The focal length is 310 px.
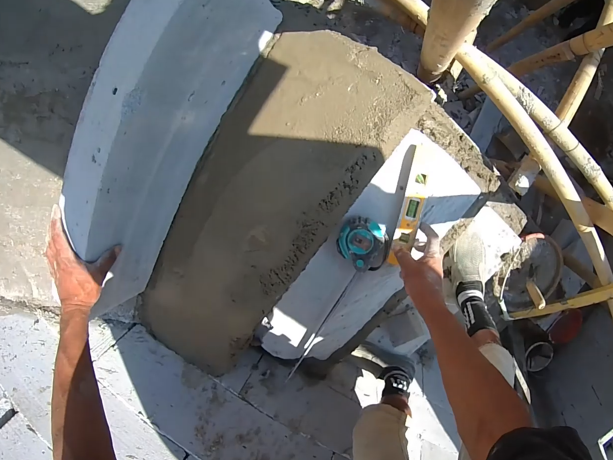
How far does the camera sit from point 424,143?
495 mm

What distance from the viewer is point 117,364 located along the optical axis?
1.743 ft

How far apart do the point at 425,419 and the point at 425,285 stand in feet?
2.458

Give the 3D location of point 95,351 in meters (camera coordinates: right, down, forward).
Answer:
(-0.476, 0.257, 0.520)

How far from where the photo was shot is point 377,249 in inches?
21.10

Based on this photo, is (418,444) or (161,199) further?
(418,444)

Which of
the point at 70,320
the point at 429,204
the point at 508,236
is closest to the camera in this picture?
the point at 70,320

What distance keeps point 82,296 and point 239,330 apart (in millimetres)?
312

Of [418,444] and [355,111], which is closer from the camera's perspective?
[355,111]

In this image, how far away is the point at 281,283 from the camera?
0.504 metres

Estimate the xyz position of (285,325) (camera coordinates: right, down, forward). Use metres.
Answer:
(-0.047, 0.219, 0.675)

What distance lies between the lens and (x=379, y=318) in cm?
71.4

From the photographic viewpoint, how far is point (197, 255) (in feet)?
1.767

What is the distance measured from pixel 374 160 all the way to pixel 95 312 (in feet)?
1.797

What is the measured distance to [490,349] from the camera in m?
0.503

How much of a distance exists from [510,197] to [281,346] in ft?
3.070

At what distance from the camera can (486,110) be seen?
1.912 m

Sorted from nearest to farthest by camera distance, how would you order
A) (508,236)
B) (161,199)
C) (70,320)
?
(70,320) → (161,199) → (508,236)

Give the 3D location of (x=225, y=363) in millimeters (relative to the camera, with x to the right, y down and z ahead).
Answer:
(-184, 296, 617)

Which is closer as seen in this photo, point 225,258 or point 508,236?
point 225,258

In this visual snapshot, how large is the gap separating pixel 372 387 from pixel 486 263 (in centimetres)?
53.7

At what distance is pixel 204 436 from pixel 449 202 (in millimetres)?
693

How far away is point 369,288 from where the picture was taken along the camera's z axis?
61.0 centimetres
